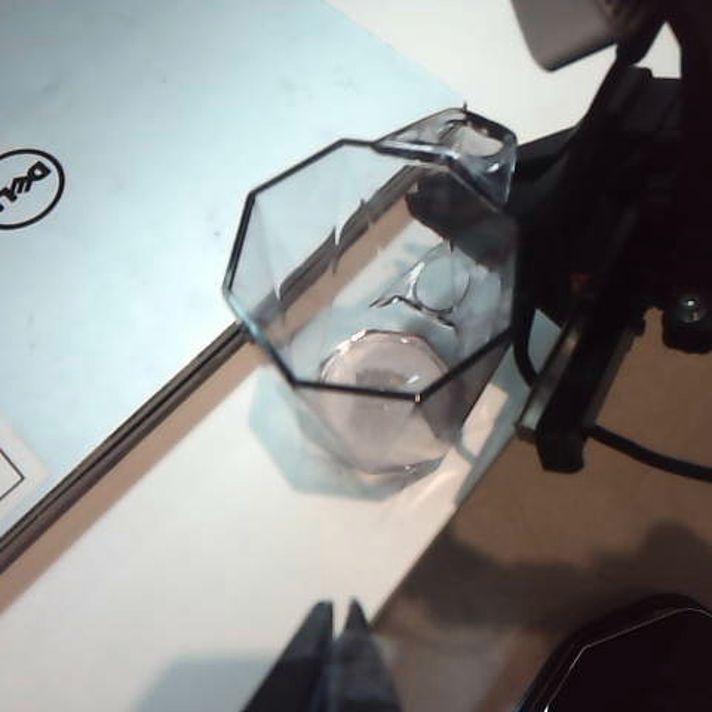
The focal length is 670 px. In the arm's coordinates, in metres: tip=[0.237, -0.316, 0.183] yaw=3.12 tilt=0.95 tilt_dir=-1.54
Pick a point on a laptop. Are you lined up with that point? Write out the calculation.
Laptop: at (111, 223)
Where the gripper would land, going straight down: (431, 673)
Offset right in the picture ≈ -0.120 m
Offset up in the picture ≈ 0.160 m
Picture right, in the arm's axes = (cos(yaw), sin(yaw)) = (cos(3.12), sin(3.12)) = (-1.000, 0.022)
Picture up, in the arm's axes = (-sin(yaw), cos(yaw)) = (-0.022, -1.000)
Move = offset right * picture right + offset up * picture up = -0.120 * (-1.000, 0.022) + 0.160 * (-0.022, -1.000) = (0.116, -0.163) m
Target = tip + move = (0.237, -0.316) + (0.116, -0.163) = (0.353, -0.479) m
Distance to move = sqrt(0.116^2 + (-0.163)^2) = 0.200 m
Lined up (within 0.02 m)? 0.200 >= 0.02, so no
